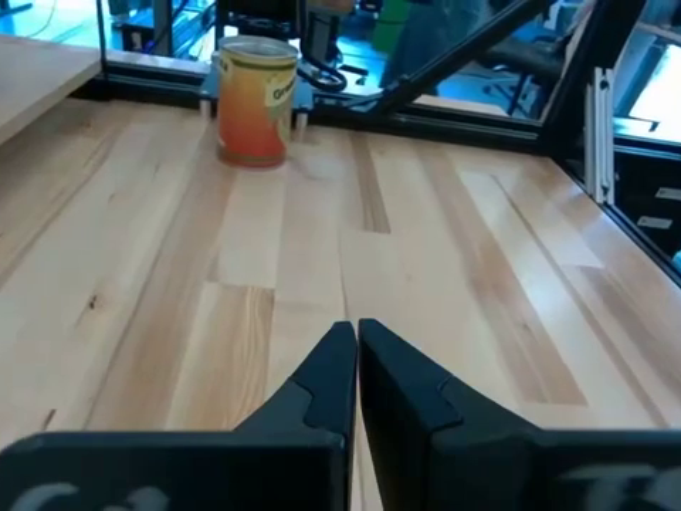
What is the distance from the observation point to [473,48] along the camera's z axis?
49.9 cm

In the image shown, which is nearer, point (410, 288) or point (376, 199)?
point (410, 288)

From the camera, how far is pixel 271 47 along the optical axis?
38.4cm

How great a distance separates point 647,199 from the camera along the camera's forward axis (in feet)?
1.988

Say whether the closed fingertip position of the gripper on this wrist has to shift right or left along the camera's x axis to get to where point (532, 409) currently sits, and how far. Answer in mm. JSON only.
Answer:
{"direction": "right", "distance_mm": 99}

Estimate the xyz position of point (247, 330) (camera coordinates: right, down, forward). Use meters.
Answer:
(-0.053, 0.042, 0.258)

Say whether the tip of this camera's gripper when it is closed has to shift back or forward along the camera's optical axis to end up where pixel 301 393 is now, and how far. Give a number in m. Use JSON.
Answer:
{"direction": "back", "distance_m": 0.041}

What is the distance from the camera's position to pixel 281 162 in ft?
1.412

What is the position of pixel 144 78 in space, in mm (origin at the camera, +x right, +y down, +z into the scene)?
(-223, -200, 508)

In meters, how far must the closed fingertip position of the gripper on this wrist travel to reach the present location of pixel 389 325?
0.177

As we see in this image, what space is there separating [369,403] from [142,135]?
420 mm

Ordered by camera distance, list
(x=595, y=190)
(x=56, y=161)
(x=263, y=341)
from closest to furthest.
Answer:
(x=263, y=341), (x=56, y=161), (x=595, y=190)

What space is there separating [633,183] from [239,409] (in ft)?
1.915

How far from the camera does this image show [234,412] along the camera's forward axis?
21.5 centimetres

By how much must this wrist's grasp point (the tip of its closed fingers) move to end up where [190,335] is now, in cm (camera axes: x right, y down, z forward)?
(-8.6, 2.4, 13.7)

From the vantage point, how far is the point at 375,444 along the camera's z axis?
89mm

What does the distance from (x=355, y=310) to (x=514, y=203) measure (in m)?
0.243

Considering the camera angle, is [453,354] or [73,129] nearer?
[453,354]

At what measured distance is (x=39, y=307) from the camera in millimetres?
242

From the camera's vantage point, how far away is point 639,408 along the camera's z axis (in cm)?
26.6

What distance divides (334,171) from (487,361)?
0.239 m

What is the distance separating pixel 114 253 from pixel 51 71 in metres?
0.238

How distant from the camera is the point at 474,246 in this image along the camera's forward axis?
1.234 feet

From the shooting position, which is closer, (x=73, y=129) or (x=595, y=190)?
(x=73, y=129)

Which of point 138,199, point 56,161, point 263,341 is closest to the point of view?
point 263,341

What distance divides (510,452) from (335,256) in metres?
0.291

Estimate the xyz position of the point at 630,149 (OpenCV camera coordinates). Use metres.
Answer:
(0.354, -0.129, 0.581)
